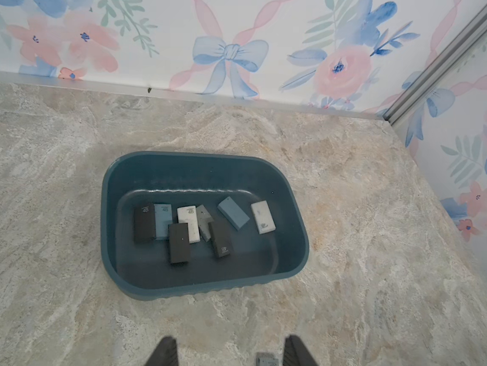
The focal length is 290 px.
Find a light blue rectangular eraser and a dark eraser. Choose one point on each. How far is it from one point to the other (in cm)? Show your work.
Light blue rectangular eraser: at (227, 207), depth ≈ 41.8 cm
Dark eraser: at (176, 230), depth ≈ 35.7 cm
Gap across the image ≈ 6.6 cm
Depth gap = 41.8 - 35.7 = 6.1 cm
Distance = sqrt(gap across the image^2 + depth gap^2) = sqrt(6.6^2 + 6.1^2) = 9.0 cm
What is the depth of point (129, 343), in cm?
29.9
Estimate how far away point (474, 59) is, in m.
0.63
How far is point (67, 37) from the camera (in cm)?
42.9
